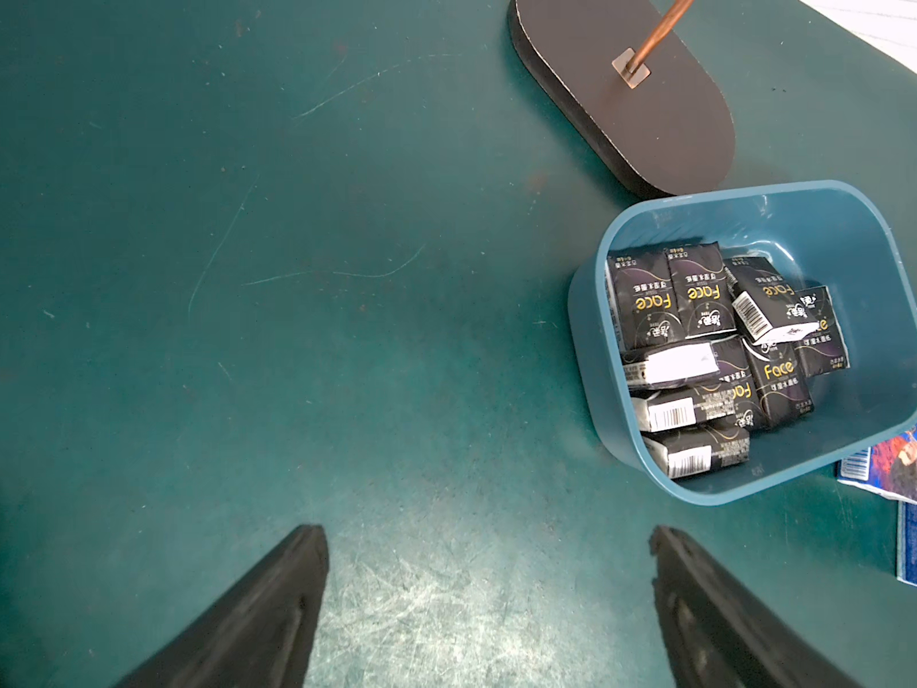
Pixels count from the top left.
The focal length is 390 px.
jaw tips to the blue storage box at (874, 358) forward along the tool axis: 18.3 cm
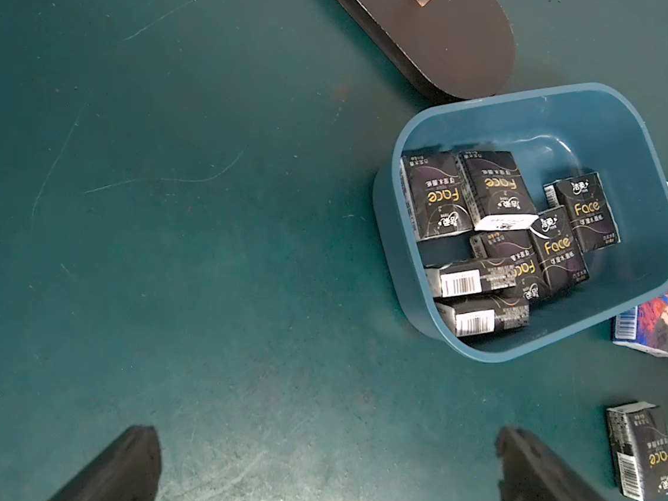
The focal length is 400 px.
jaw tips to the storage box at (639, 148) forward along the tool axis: 25.2 cm
